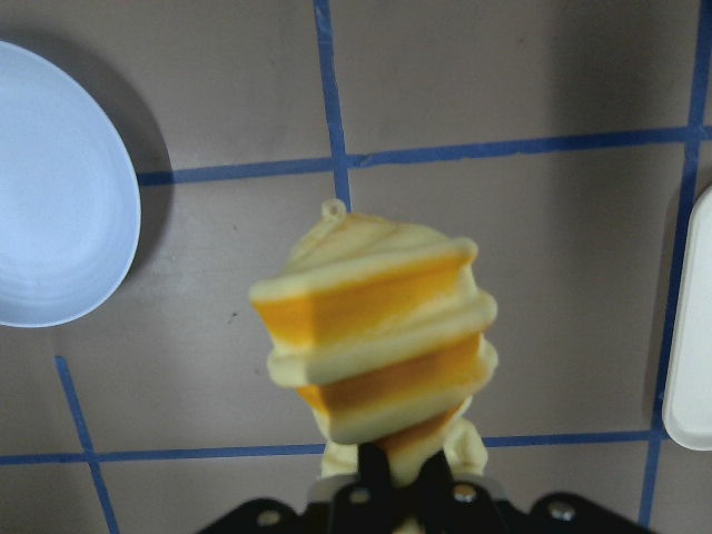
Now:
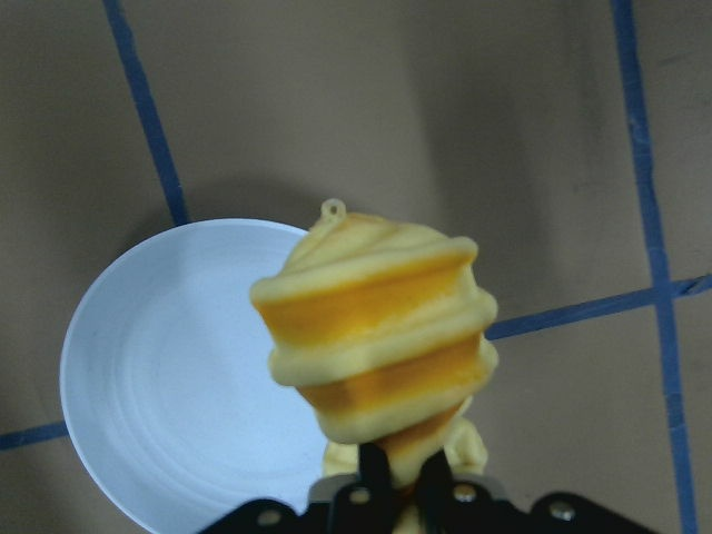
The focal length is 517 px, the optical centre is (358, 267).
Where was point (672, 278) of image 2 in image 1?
[347, 151]
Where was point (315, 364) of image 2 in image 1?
moved
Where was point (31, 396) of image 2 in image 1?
out of view
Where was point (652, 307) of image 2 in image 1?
[331, 172]
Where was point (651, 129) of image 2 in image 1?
[332, 21]
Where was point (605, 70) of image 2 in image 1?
out of view
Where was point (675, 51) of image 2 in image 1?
out of view
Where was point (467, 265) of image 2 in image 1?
moved
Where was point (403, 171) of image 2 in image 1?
[136, 25]
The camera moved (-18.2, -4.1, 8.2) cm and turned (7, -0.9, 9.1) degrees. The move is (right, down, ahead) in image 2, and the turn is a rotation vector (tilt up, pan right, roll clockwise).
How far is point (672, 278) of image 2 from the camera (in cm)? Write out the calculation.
Match in image 1: (347, 151)
Lens distortion: small
Corrected for the turn = (347, 151) rotated by (-7, 0.9, -9.1) degrees = (342, 218)
Shift in x = 342 - 672 = -330 px
Pixels from centre = 342 - 358 = -16 px
Depth = (focal length * move right - pixels from centre * move ahead) / shift = (517 * (-18.2) - (-16) * 8.2) / (-330) = (-9409.4 - (-131.2)) / (-330) = -9278.2 / (-330) = 28.1 cm
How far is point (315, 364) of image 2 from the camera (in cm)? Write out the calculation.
Match in image 1: it moved, so can't triangulate
Depth: about 12.2 cm
